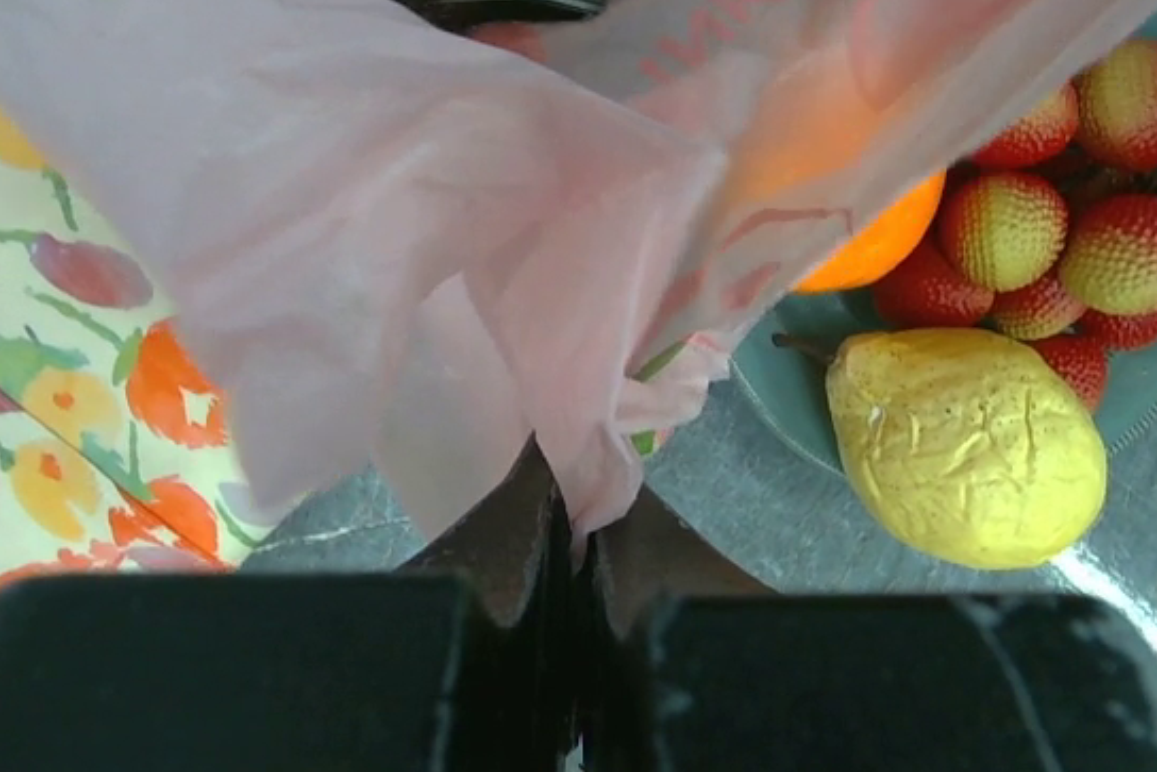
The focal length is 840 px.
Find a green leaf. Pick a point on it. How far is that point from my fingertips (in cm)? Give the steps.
Where the fingertips would meet: pixel (574, 428), depth ≈ 14.9 cm
Green leaf: pixel (11, 362), depth ≈ 24.8 cm
Ahead = object depth − fingertip depth = 24.8 − 14.9 = 9.9 cm
Right of the fingertips ≈ -17.1 cm
Down from the fingertips ≈ -0.7 cm
Straight-line distance = √(ahead² + right² + down²) = √(9.9² + (-17.1)² + (-0.7)²) = 19.8 cm
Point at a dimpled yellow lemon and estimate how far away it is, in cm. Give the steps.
Position in the image: (970, 449)
Opposite edges: (841, 449), (1102, 449)
Apparent span = 1102 − 841 = 261 px
True span ≈ 7.4 cm
Distance from the camera = focal length × true span ÷ apparent span = 840 × 7.4 ÷ 261 = 23.8 cm
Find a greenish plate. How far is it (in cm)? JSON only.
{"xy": [781, 383], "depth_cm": 29.4}
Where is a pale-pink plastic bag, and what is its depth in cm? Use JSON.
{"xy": [424, 241], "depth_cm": 16.8}
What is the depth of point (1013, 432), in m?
0.234
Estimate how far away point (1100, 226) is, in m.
0.243
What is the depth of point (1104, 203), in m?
0.247
